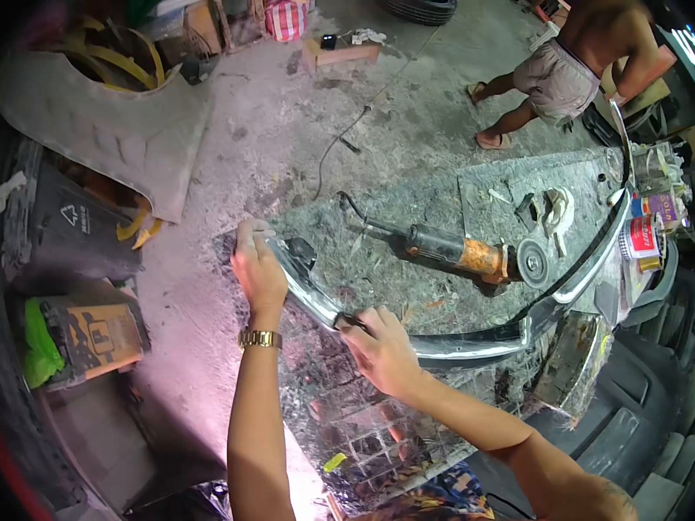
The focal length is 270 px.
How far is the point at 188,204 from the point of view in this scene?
1.21m

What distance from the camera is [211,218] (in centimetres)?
122.8

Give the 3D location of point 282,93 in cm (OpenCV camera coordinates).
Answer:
(-39.5, -99.5, 133.2)

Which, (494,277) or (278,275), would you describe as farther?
(494,277)

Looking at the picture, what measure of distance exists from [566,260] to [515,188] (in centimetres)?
26.0

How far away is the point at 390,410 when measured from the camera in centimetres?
41.7

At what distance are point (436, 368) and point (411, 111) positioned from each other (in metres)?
1.49

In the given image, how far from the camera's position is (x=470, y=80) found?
1463 mm

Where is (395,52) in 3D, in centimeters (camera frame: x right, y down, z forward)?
(32.9, -151.5, 147.8)

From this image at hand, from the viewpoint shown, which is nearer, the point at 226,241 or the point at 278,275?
the point at 278,275

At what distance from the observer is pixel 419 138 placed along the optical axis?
1408 millimetres

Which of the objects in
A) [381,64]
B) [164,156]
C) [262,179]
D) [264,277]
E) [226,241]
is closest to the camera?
[264,277]

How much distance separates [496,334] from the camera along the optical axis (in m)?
0.43

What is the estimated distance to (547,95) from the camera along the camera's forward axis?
77.1 centimetres

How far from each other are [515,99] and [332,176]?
1.77 m

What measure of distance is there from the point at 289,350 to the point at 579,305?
0.78 meters

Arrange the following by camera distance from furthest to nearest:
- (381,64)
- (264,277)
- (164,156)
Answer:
(381,64), (164,156), (264,277)

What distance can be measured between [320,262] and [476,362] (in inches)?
13.25

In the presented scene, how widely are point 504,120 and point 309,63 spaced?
4.007ft

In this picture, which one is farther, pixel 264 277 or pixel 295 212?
pixel 295 212

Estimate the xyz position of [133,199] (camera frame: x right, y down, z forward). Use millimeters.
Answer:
(-1342, -390, 1227)

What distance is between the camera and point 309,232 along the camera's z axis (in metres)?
0.42

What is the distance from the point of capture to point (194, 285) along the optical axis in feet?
3.91
